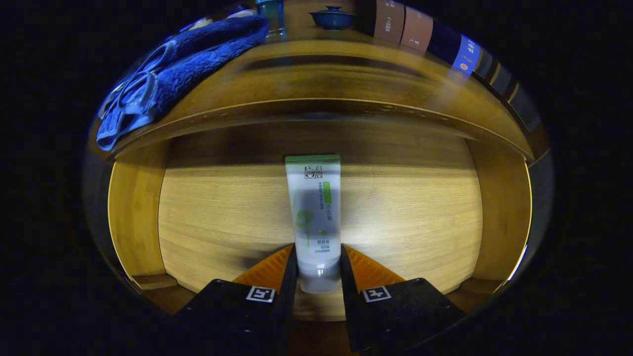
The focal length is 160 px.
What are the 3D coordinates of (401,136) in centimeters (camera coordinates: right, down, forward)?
(9.9, -6.8, 17.4)

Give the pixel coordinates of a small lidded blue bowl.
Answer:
(333,17)

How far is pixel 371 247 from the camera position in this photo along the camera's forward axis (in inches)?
5.75

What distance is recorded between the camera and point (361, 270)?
101mm

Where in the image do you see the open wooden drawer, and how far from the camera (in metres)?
(212, 217), 0.152 metres

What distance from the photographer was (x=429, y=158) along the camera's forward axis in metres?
0.167

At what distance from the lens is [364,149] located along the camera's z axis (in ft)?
0.551

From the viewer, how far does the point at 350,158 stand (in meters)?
0.165

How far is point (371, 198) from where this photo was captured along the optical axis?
15.6cm

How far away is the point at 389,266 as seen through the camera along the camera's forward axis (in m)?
0.141

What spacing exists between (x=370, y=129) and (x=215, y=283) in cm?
21.8

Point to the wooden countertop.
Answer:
[337,69]

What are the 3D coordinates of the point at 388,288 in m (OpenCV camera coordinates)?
(0.039, 0.067, 0.067)

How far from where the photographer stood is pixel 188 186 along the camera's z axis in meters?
0.160

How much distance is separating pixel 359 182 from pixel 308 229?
74mm

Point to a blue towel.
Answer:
(198, 59)

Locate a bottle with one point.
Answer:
(271, 17)

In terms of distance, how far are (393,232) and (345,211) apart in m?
0.058

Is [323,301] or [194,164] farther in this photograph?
[194,164]

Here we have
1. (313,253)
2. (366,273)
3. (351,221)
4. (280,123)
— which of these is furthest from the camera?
(280,123)

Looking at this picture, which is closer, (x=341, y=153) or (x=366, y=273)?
(x=366, y=273)

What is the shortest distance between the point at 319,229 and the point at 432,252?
14.6 centimetres
